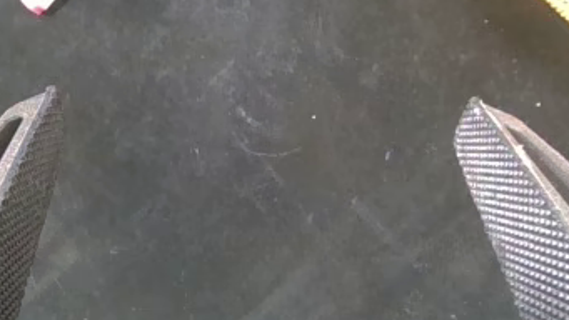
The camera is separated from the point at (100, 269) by 29.3 cm.
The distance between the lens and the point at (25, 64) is 30.7 cm.
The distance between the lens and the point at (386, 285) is 27.2 cm.
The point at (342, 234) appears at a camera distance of 27.6 cm.
